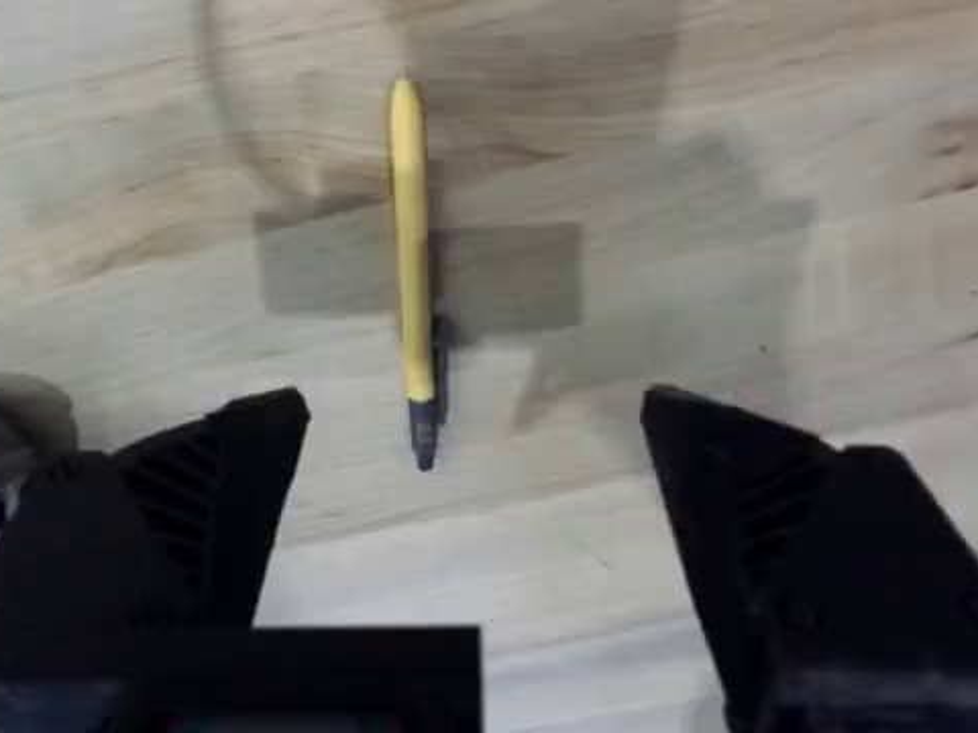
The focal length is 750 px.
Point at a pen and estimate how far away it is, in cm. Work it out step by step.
Location: (410, 267)
Edge pixels: (400, 80), (432, 466)
Size in pixels = √((432 − 400)² + (466 − 80)²) = 387 px
Actual size ≈ 14.3 cm
Depth = focal length × actual size / size in pixels = 750 × 14.3 / 387 = 27.7 cm
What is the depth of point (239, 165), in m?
0.244
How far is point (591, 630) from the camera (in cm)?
34.7
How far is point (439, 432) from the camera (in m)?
0.294
